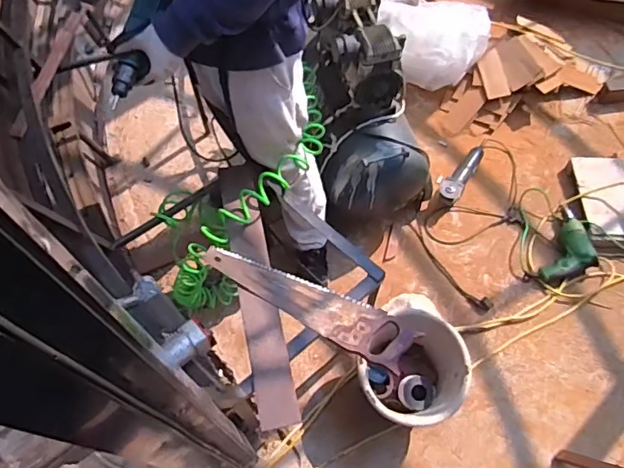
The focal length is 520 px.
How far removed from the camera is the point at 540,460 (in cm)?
132.6

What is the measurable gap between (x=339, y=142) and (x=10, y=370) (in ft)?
3.16

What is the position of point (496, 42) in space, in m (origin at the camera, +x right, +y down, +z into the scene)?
(0.650, -0.674, 1.815)

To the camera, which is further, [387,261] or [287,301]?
[387,261]

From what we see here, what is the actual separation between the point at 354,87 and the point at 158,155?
0.79 meters

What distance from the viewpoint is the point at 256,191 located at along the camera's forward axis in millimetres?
1143

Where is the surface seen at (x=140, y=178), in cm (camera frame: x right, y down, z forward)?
(-56.9, -18.3, 171.3)

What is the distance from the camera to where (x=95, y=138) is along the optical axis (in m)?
1.78

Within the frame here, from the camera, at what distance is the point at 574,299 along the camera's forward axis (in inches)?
59.29

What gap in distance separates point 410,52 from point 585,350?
1.15m

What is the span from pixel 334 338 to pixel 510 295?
2.410 ft

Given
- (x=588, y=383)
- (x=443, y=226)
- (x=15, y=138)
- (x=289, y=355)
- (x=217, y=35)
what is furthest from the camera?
(x=443, y=226)

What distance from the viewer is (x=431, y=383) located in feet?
4.44

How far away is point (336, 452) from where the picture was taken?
131.3cm

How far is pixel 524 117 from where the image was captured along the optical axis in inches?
71.16

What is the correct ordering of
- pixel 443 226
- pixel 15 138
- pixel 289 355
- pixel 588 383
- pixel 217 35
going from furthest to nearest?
pixel 443 226, pixel 588 383, pixel 15 138, pixel 289 355, pixel 217 35

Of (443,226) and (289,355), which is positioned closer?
(289,355)

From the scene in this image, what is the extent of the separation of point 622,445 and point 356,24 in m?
1.28

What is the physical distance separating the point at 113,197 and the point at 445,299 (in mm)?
1096

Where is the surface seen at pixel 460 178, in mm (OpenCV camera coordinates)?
(471, -175, 1637)

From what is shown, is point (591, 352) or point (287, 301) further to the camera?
point (591, 352)

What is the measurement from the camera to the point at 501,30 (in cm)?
199.7

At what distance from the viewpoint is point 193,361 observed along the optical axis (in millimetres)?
903
